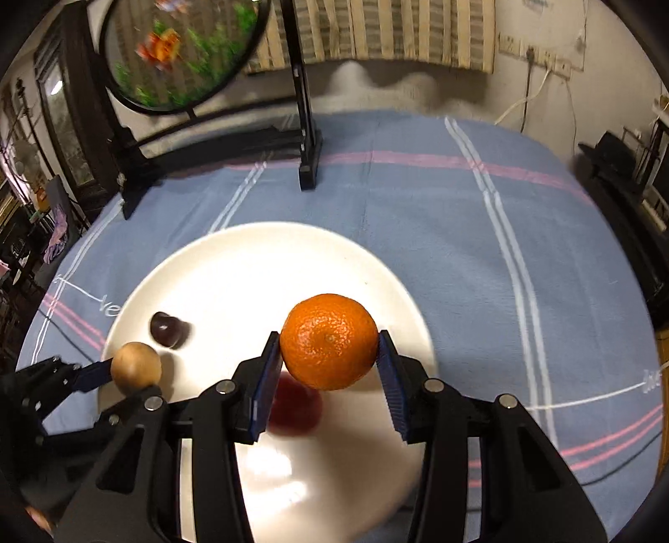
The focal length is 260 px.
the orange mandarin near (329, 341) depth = 11 cm.
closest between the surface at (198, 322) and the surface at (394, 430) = The surface at (394, 430).
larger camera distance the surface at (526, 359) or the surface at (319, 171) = The surface at (319, 171).
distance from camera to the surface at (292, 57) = 23 cm.
